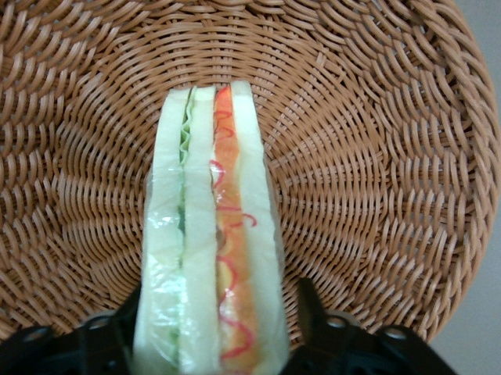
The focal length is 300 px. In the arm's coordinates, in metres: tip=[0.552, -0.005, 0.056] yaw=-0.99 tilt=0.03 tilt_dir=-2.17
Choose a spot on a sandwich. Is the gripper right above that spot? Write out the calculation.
Sandwich: at (210, 235)
Going straight down, the gripper lands at: (233, 259)
Error right in the picture ≈ -0.004 m
Error up in the picture ≈ 0.045 m
Picture right, in the arm's axes = (cos(yaw), sin(yaw)) = (cos(-0.99), sin(-0.99)) = (0.549, -0.836)
Picture up, in the arm's axes = (-sin(yaw), cos(yaw)) = (0.836, 0.549)
Move = error right · picture right + error up · picture up = -0.004 · (0.549, -0.836) + 0.045 · (0.836, 0.549) = (0.035, 0.028) m
New position = tip + move = (0.552, -0.005) + (0.035, 0.028) = (0.587, 0.023) m
Length of the move = √(0.035² + 0.028²) = 0.045 m
Lined up (within 0.02 m)? 0.045 ≥ 0.02, so no
